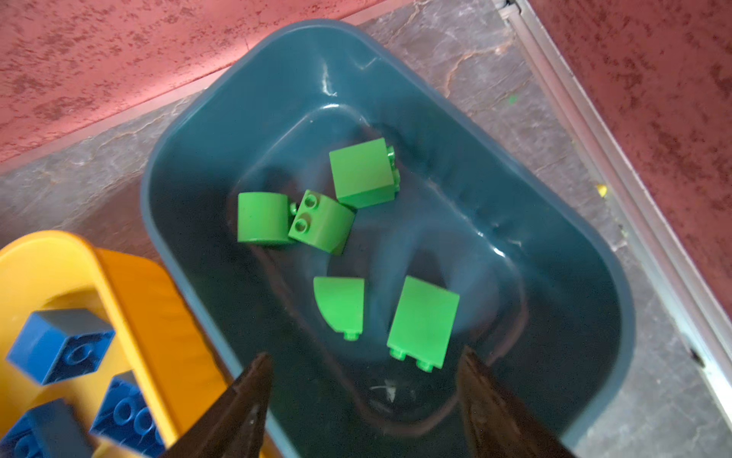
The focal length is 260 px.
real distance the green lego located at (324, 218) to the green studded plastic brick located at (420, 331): 8.7 cm.
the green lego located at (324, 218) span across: 3.9 cm.
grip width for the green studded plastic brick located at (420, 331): 3.2 cm.
